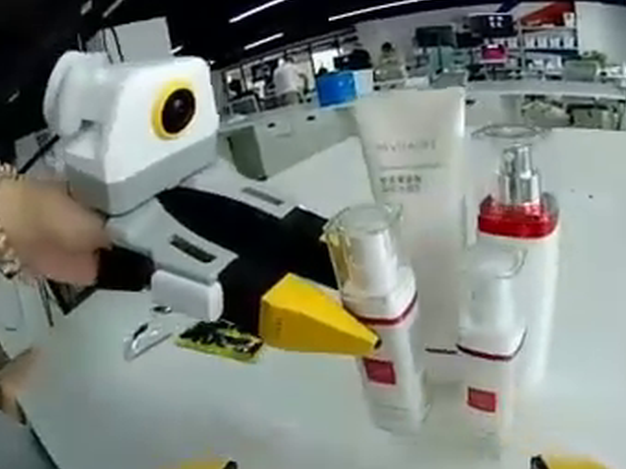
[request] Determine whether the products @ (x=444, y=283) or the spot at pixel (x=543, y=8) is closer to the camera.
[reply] the products @ (x=444, y=283)
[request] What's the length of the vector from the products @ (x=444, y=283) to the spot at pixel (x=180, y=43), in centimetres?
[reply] 605 cm
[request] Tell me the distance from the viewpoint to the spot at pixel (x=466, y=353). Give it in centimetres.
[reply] 15 cm
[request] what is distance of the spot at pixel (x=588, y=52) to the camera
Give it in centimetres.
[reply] 363 cm
